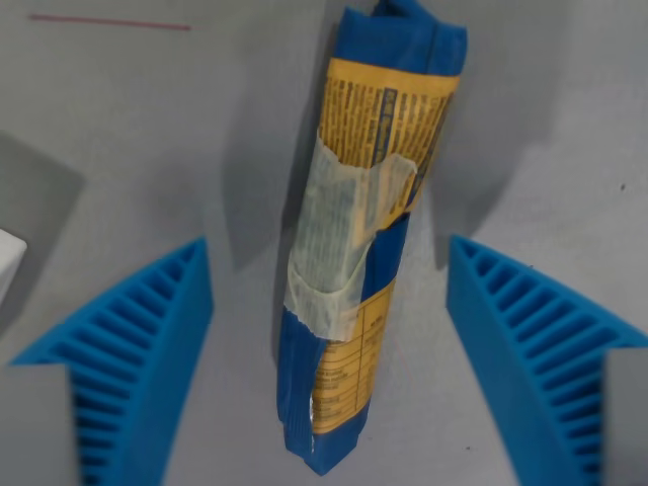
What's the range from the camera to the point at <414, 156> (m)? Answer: About 0.162 m
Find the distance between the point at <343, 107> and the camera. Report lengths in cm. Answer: About 16.0 cm
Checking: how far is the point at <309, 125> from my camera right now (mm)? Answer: About 186 mm
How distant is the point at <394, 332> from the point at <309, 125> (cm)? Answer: About 8.3 cm
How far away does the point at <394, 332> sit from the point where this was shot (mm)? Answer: About 222 mm
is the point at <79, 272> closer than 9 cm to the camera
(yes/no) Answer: No
